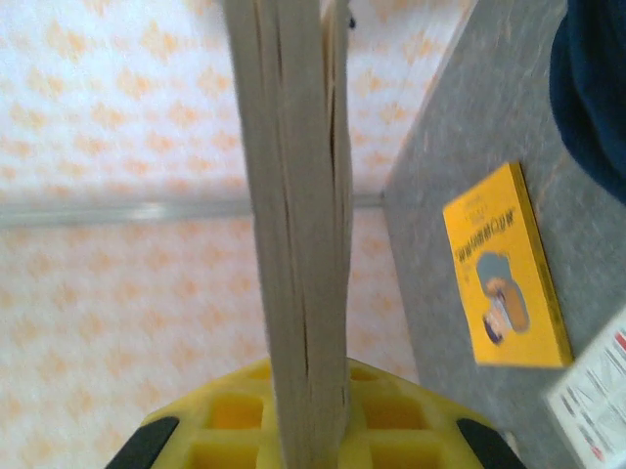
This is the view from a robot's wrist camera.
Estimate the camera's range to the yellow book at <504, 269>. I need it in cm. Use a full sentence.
Relative to the camera, the yellow book at <504, 269> sits at a depth of 42.4 cm.
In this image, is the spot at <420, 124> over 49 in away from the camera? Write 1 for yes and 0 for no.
0
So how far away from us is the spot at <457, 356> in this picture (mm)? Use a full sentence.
Looking through the camera, the spot at <457, 356> is about 575 mm away.
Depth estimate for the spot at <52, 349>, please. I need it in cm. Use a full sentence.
Along the camera's viewing axis, the spot at <52, 349> is 75.6 cm out.
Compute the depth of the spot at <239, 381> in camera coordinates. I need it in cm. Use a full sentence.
The camera sees the spot at <239, 381> at a depth of 7.6 cm.
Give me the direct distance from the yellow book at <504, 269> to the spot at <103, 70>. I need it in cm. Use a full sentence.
The 3D distance between the yellow book at <504, 269> and the spot at <103, 70> comes to 60.6 cm.
